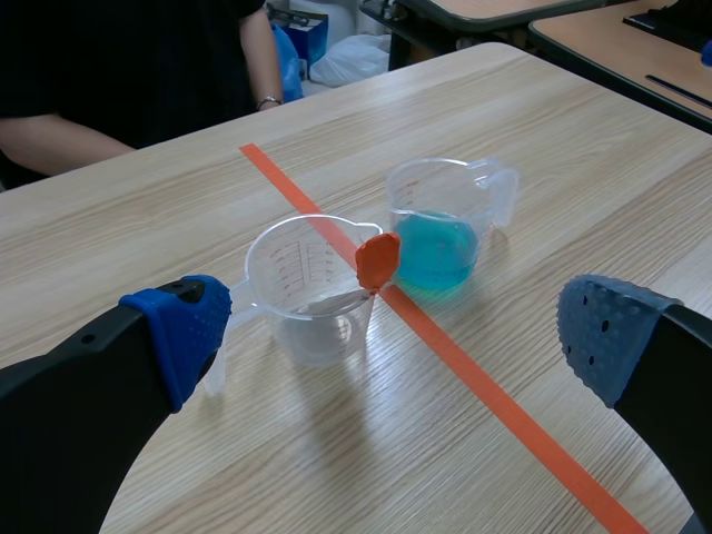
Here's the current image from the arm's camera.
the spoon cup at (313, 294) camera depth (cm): 38
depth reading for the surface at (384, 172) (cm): 51
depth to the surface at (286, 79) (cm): 202
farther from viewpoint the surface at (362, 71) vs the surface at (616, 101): surface at (362, 71)
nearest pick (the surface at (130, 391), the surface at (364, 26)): surface at (130, 391)
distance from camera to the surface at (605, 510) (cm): 28
